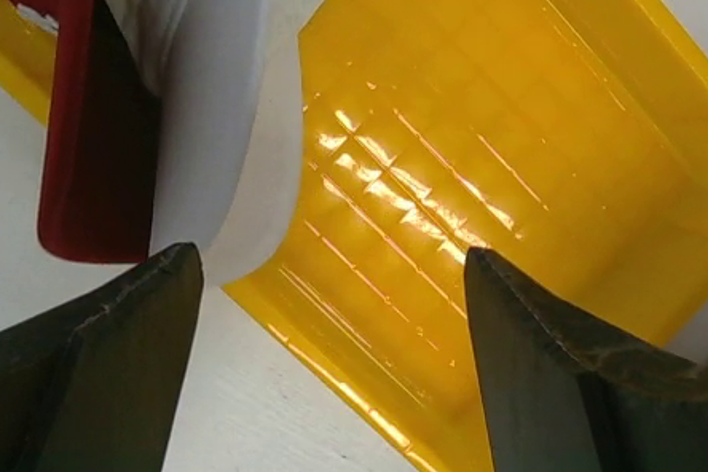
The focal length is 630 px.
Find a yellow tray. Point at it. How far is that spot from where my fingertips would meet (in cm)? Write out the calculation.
Where the fingertips would meet: at (330, 261), depth ≈ 14.9 cm
Yellow tray: at (509, 98), depth ≈ 35.8 cm
Ahead = object depth − fingertip depth = 35.8 − 14.9 = 20.9 cm
Right of the fingertips ≈ 9.5 cm
Down from the fingertips ≈ -7.0 cm
Total distance = √(ahead² + right² + down²) = √(20.9² + 9.5² + (-7.0)²) = 24.0 cm
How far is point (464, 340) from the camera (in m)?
0.371
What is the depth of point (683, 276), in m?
0.334
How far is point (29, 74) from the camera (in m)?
0.275
